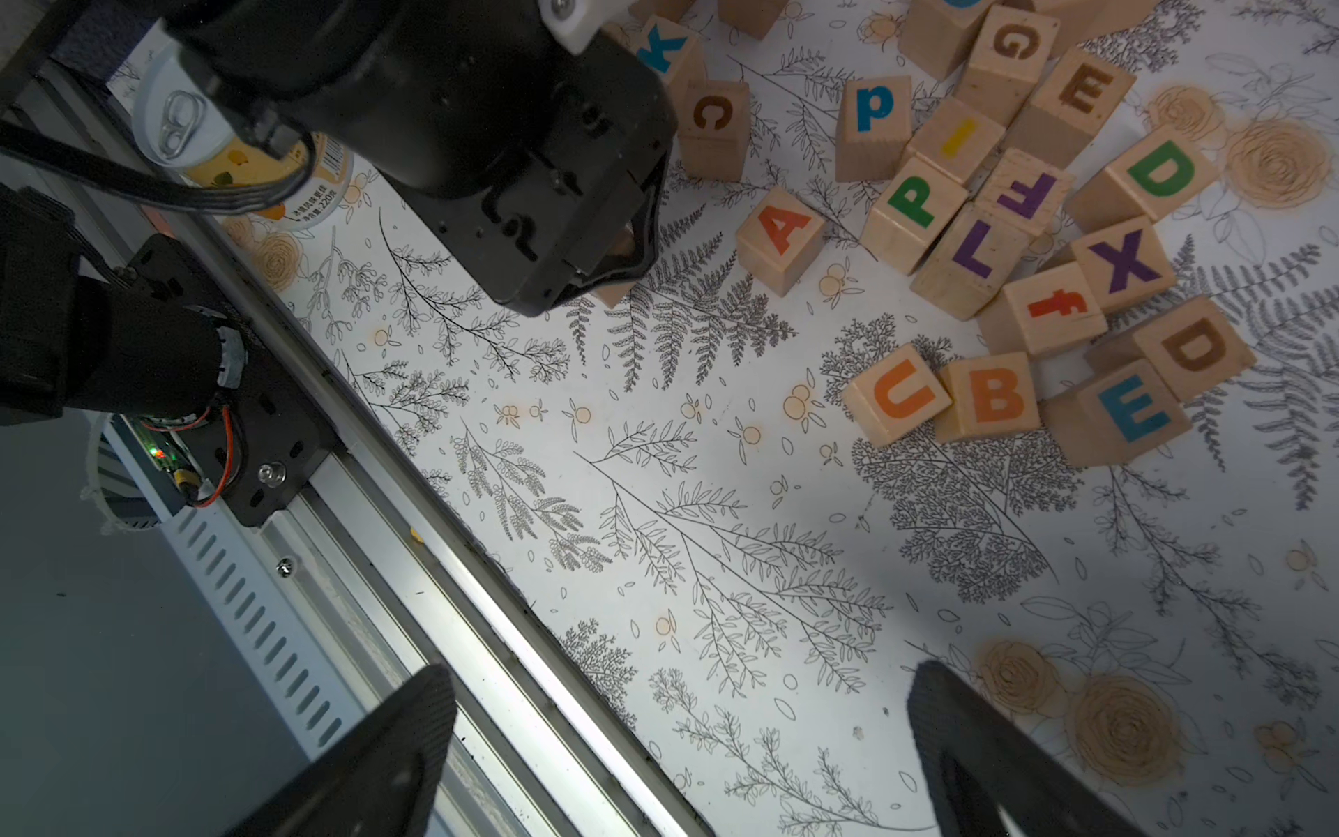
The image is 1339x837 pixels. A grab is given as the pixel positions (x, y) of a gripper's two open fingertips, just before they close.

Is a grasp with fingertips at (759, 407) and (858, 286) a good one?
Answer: No

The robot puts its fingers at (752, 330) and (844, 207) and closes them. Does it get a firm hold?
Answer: Yes

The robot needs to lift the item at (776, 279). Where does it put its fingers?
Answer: [[712, 297], [847, 209]]

